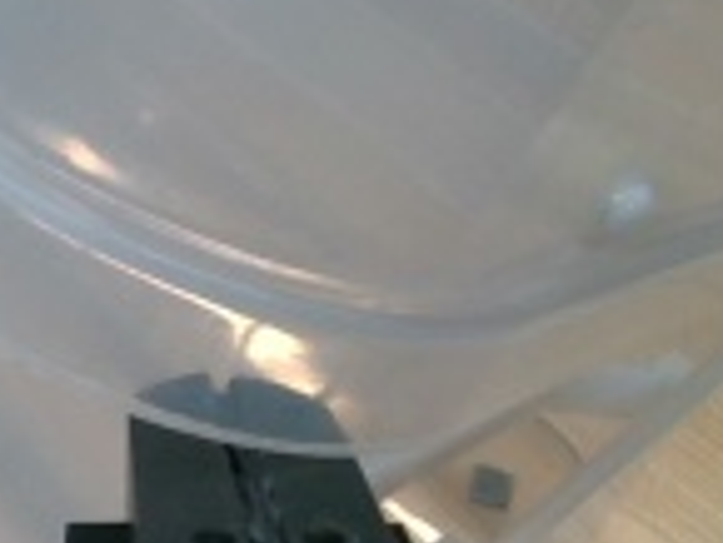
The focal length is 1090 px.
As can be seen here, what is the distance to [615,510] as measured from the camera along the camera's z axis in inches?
11.57

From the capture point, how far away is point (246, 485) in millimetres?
93

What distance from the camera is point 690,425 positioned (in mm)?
312

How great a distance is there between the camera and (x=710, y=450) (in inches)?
12.14

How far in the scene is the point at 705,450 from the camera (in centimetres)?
30.8
